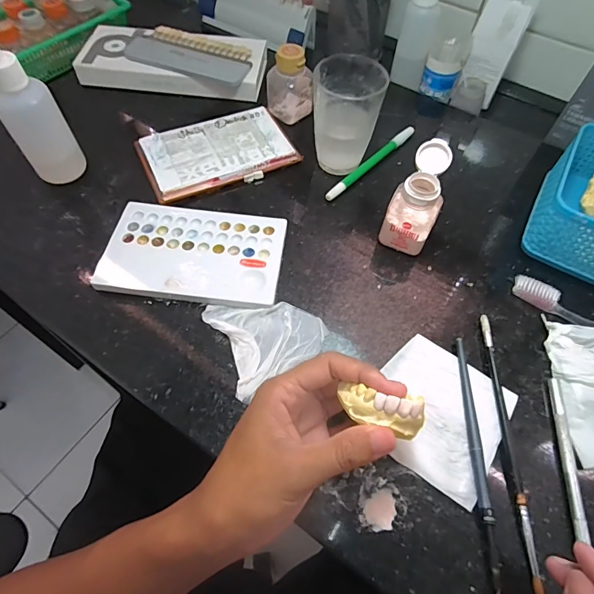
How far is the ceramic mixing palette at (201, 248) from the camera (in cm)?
35.9
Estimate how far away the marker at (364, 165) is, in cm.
42.9
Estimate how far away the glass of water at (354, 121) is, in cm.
40.0
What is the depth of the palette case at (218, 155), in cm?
42.4
